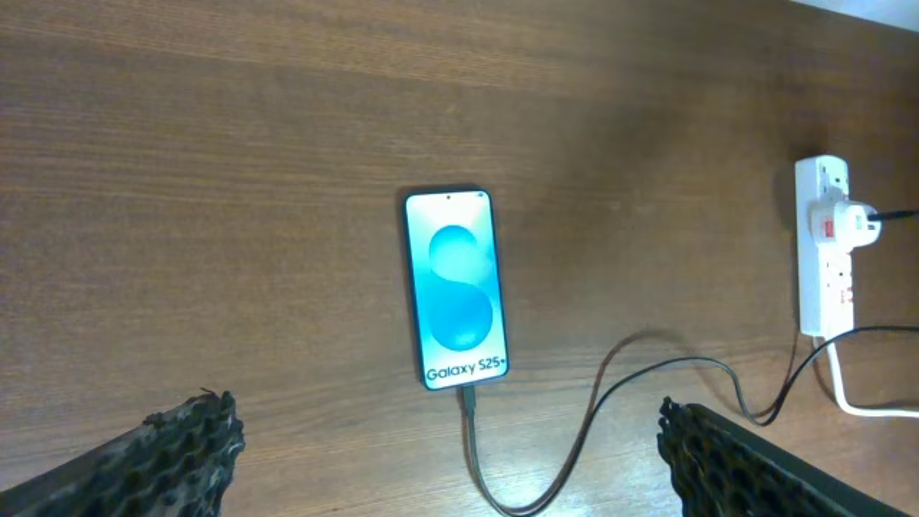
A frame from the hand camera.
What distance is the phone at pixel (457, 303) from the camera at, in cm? 38.2
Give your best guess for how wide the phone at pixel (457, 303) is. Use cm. 7.4
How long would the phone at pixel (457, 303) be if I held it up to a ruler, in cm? 15.6
